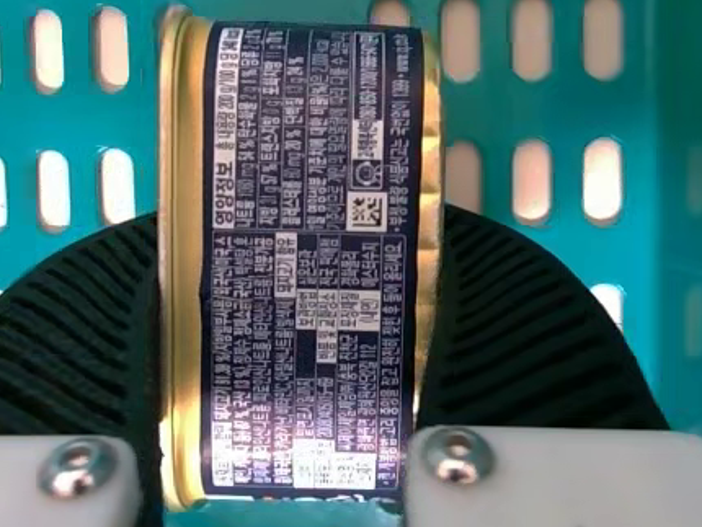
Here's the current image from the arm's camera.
| distance from the can at (309, 309) to point (46, 253) | 103 millimetres |
| camera range to the can at (309, 309) | 108 millimetres |
| distance camera to point (46, 508) | 63 millimetres |
| depth order point (386, 428) vs point (46, 253) - farther | point (46, 253) |
| point (270, 482) / point (572, 490) distance | 61 millimetres |
| point (572, 490) distance to camera | 65 millimetres |
| viewer distance to point (270, 482) | 112 millimetres |
| camera depth of point (562, 380) | 87 millimetres |
